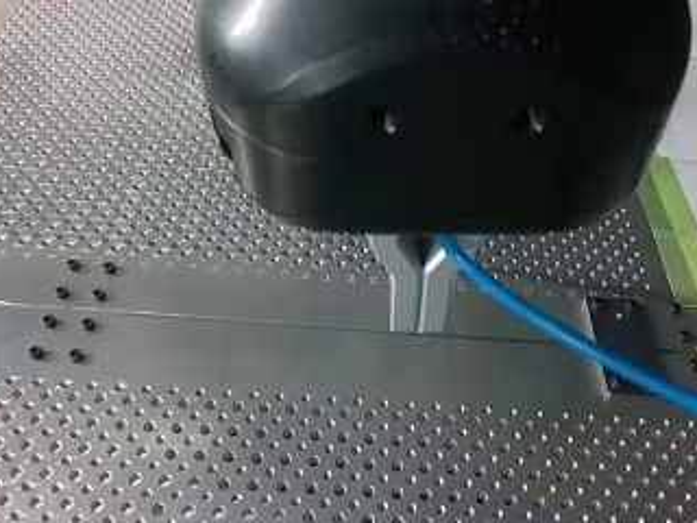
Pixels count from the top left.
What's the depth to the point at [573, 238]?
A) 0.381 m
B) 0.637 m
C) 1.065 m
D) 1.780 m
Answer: B
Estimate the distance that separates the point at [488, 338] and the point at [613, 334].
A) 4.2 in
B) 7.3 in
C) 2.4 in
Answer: A
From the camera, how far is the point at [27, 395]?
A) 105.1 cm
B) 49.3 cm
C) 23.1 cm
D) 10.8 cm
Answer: B
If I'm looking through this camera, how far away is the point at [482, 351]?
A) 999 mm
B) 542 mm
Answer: B
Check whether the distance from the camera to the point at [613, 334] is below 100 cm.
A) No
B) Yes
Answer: B
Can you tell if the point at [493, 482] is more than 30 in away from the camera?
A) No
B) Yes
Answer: A
